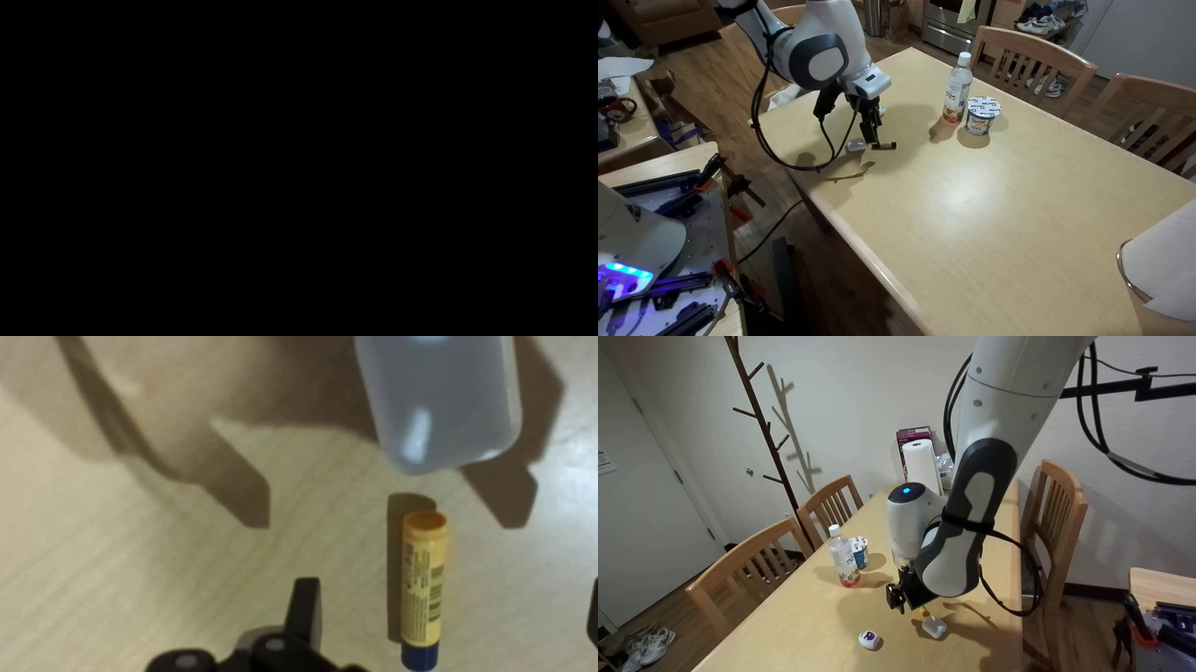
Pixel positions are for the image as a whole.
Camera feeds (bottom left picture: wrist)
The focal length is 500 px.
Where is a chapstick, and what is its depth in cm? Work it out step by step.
Position in the image: (422, 587)
Edges: (401, 590), (442, 591)
Size in the image = sqrt((442 - 401)^2 + (591 - 590)^2) = 41 px
Actual size ≈ 1.6 cm
Distance = focal length * actual size / size in the image = 500 * 1.6 / 41 = 19.5 cm
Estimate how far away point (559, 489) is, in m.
0.183
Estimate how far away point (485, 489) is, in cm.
18.3
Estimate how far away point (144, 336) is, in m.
0.158
